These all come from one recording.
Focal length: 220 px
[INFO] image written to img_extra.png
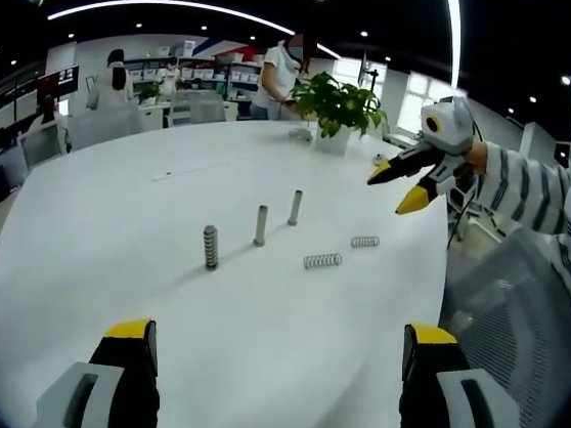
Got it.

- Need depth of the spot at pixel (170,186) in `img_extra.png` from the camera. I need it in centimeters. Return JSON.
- {"result_cm": 40.7}
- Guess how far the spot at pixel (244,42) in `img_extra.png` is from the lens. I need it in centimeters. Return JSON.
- {"result_cm": 488.8}
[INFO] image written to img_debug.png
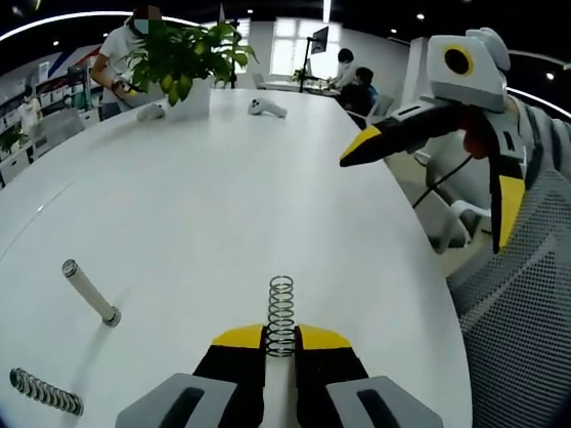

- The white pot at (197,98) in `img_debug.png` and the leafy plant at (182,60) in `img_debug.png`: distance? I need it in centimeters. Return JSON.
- {"result_cm": 14.2}
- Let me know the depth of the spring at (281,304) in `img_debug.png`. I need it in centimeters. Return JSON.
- {"result_cm": 13.9}
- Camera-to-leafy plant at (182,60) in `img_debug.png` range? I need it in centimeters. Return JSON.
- {"result_cm": 41.7}
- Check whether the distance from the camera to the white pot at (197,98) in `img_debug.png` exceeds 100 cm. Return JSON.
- {"result": false}
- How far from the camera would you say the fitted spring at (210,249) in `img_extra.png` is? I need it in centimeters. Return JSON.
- {"result_cm": 22.8}
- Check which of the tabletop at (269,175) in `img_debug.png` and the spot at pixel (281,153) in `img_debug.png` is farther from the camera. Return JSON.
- {"result": "spot at pixel (281,153) in `img_debug.png`"}
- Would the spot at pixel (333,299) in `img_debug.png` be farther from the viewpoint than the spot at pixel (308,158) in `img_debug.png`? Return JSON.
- {"result": false}
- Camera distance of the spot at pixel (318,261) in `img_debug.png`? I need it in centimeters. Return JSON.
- {"result_cm": 17.5}
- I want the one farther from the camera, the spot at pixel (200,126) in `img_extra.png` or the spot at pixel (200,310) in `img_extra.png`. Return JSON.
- {"result": "spot at pixel (200,126) in `img_extra.png`"}
